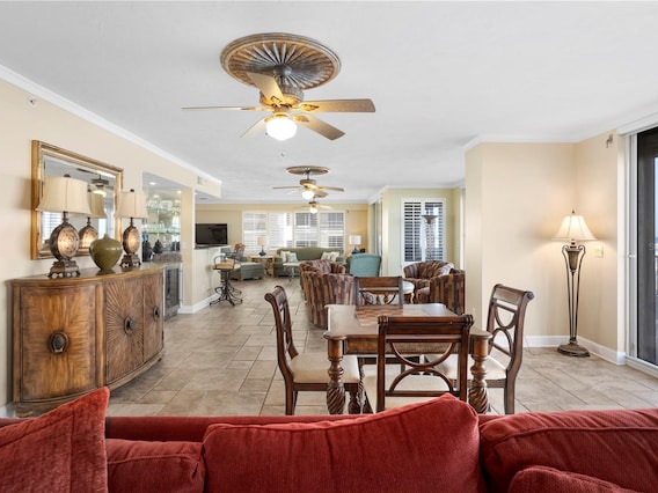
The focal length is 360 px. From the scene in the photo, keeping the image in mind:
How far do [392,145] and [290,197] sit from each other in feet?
22.2

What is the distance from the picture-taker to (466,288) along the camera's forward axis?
500 centimetres

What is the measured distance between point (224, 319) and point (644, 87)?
18.5 ft

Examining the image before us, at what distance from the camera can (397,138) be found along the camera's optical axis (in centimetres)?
453

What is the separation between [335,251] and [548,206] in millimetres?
8358

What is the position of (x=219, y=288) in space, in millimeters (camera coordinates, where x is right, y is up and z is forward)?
(-2285, -880, 7489)

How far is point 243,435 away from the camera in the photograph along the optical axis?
863 millimetres

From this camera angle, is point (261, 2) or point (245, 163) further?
point (245, 163)

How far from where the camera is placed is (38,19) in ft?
6.53

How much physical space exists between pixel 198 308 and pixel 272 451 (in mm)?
6061

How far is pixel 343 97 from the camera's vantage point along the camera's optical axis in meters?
3.13

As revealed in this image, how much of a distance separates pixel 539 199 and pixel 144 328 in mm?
4624

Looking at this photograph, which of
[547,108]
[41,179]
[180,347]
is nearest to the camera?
[41,179]

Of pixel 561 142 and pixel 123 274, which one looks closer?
pixel 123 274

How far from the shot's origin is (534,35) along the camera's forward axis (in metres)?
2.21

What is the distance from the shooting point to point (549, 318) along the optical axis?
14.7ft

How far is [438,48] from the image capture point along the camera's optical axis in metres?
2.35

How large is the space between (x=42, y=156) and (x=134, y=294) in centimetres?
134

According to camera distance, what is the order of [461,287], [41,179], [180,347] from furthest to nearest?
[461,287], [180,347], [41,179]

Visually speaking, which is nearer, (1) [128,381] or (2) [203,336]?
(1) [128,381]

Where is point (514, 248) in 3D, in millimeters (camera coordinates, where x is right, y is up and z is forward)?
(2253, -21, 4463)

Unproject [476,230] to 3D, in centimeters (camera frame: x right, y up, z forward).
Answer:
(187, 20, 465)

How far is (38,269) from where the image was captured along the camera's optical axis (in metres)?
2.89
